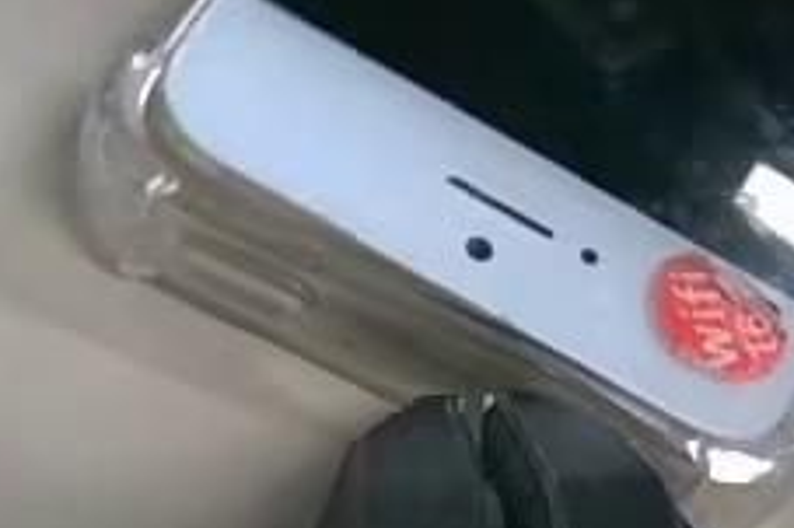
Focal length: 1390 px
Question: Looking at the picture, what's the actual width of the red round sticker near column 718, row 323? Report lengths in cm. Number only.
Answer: 1.1

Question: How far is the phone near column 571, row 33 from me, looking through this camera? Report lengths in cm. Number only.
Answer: 11.6

